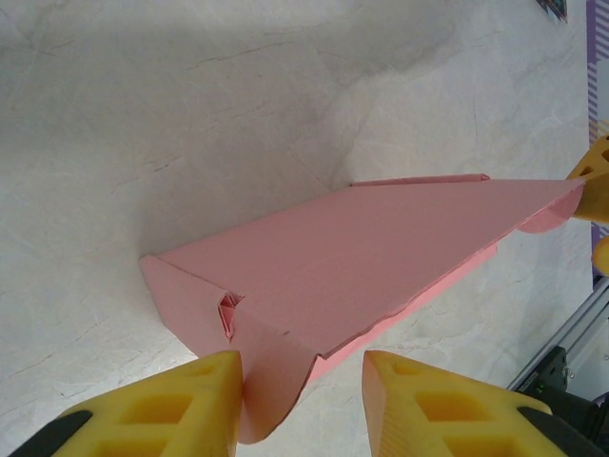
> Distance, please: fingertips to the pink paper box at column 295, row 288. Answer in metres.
0.025 m
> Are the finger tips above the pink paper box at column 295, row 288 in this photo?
no
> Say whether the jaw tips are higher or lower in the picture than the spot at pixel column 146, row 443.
higher
